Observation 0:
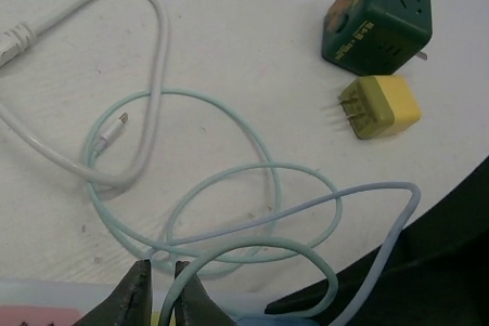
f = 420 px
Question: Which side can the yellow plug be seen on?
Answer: right

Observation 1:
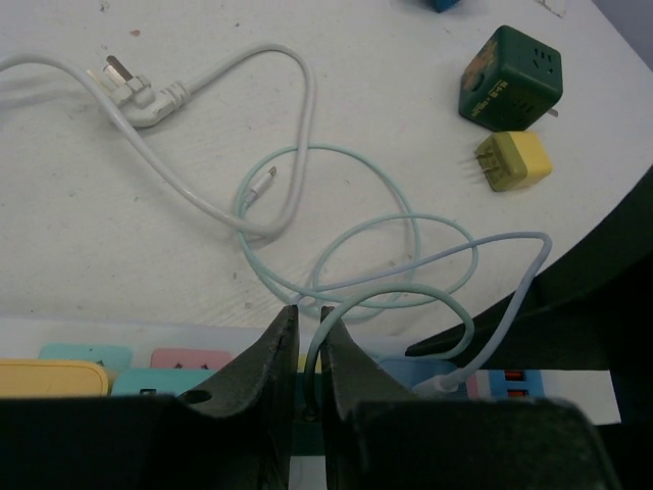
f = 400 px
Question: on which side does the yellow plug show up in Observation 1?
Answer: right

